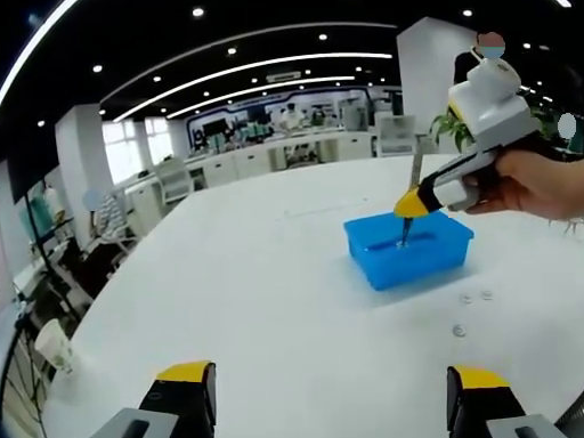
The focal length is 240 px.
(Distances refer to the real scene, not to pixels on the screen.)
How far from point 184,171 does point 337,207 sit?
2552mm

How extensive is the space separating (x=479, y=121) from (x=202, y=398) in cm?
24.5

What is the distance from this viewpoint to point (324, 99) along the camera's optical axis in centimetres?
507.2

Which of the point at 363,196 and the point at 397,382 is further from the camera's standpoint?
the point at 363,196

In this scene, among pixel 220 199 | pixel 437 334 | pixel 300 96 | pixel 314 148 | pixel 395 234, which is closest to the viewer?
pixel 437 334

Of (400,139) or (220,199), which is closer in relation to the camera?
(220,199)

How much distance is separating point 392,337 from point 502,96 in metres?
0.252

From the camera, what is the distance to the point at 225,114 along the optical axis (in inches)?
213.75

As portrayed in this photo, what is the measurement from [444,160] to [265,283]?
1019 millimetres

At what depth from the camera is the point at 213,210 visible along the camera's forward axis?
0.755 meters

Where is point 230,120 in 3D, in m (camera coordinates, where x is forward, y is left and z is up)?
(5.343, 1.524, 2.376)

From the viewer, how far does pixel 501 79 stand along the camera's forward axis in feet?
0.347

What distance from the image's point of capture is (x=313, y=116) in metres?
5.111

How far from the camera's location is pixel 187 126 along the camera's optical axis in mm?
5740

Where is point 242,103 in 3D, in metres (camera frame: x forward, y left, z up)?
(5.314, 1.288, 2.817)

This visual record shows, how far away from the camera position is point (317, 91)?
16.788ft

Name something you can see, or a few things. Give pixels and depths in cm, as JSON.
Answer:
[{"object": "washers", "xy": [457, 329], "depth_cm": 19.3}, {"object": "container", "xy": [406, 252], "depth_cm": 26.2}]

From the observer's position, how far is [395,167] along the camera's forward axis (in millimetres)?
887
